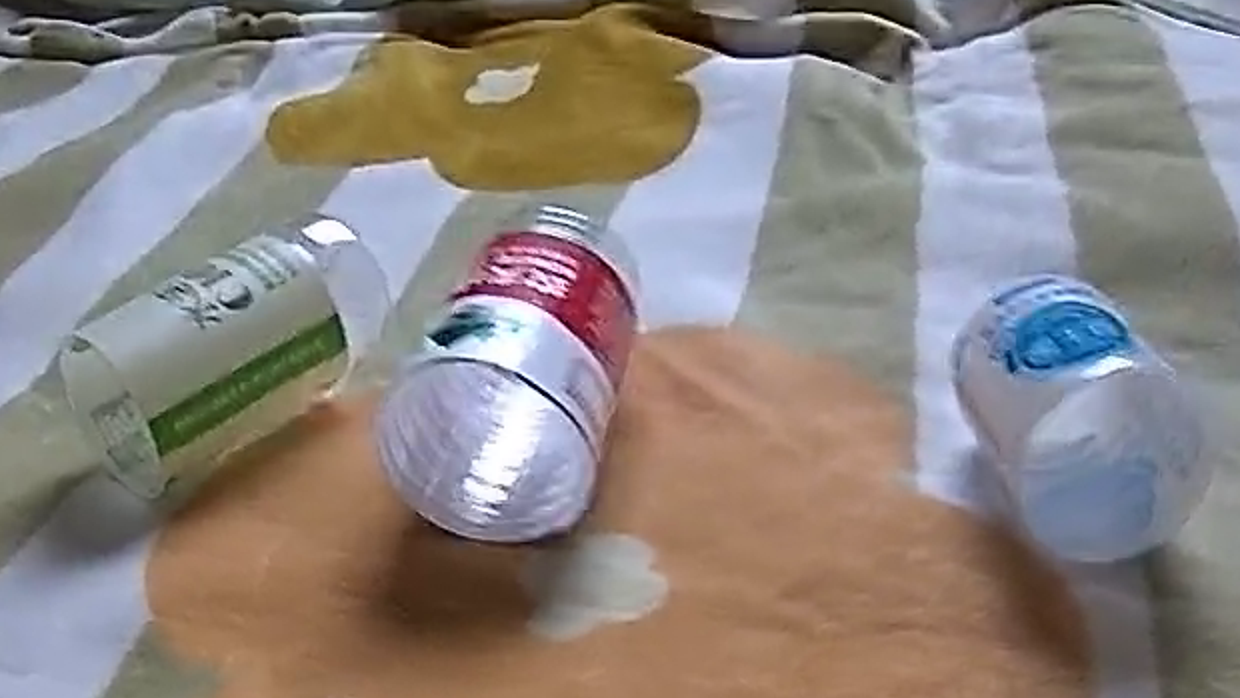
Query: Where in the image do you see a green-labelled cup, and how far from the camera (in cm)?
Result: (223, 377), 39 centimetres
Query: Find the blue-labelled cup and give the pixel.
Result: (1083, 427)
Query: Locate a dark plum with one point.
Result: There isn't a dark plum in this view.
